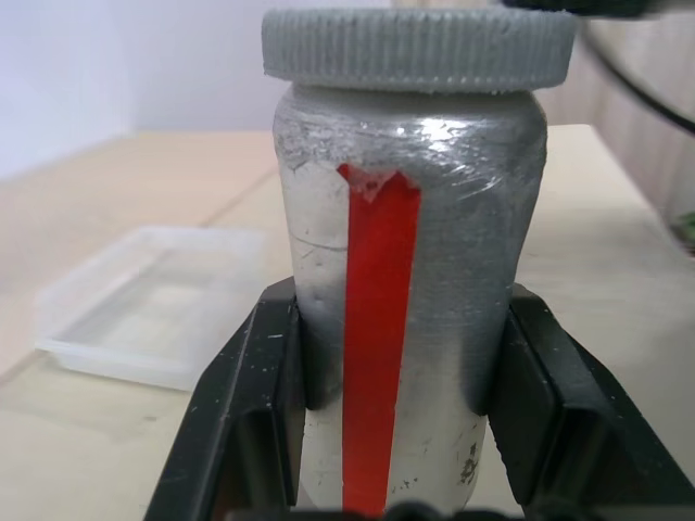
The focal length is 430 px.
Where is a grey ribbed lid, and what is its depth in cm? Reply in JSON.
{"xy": [419, 49], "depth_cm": 5.5}
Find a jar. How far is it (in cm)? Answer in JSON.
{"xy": [455, 217], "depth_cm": 5.9}
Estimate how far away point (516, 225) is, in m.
0.064
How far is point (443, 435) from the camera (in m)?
0.080
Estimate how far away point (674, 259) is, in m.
0.295
